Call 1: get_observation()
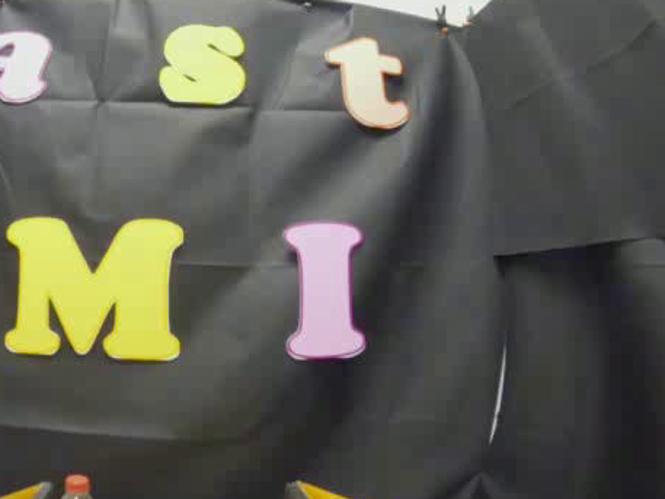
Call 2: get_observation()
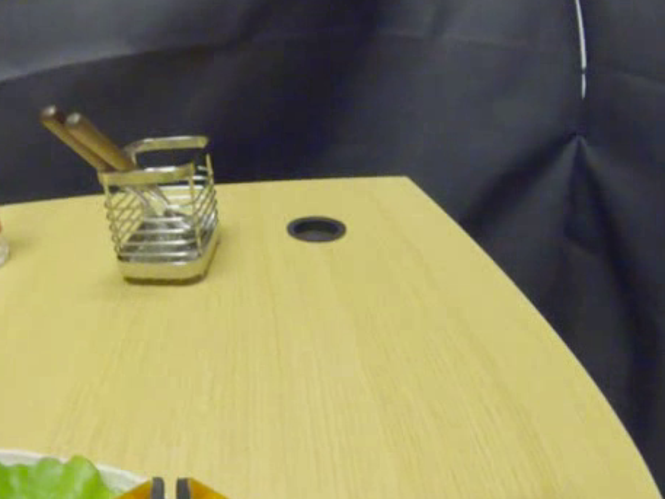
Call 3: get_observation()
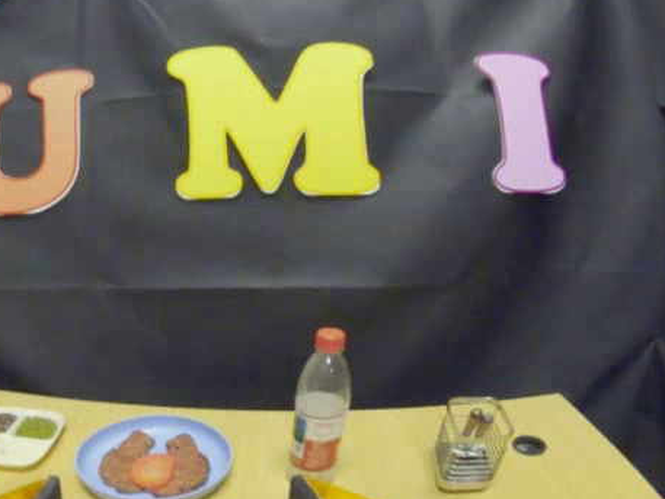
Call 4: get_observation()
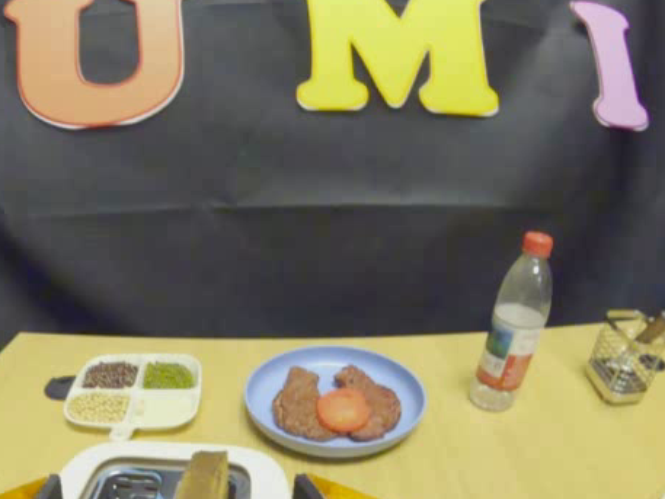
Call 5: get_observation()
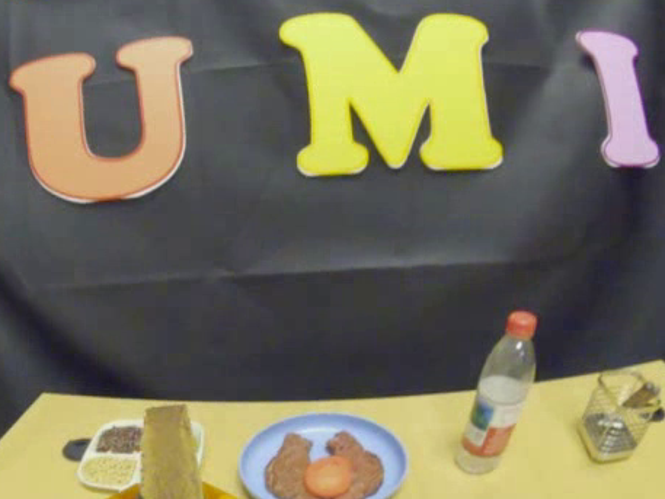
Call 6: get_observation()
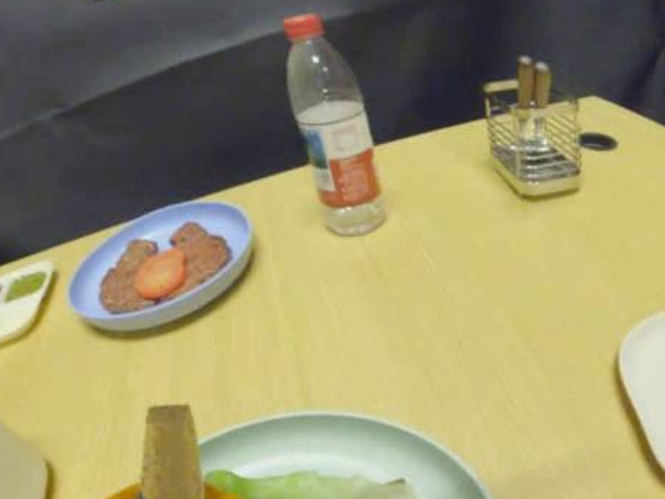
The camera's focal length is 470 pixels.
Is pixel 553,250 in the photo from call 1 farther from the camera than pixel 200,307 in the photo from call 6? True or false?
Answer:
True.
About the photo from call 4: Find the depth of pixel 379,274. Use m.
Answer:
Approximately 0.807 m.
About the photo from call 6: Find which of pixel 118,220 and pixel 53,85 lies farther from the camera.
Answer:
Pixel 118,220.
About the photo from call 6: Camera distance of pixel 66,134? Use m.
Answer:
Approximately 0.634 m.
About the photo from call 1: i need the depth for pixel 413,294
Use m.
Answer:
Approximately 1.016 m.
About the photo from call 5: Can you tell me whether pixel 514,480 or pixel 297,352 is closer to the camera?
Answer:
Pixel 514,480.
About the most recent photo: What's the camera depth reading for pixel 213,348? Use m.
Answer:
Approximately 0.366 m.
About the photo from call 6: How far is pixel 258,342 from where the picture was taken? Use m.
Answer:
Approximately 0.364 m.
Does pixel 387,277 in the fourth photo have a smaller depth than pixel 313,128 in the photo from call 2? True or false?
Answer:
False.
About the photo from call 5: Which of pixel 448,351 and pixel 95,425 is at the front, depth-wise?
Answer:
Pixel 95,425.
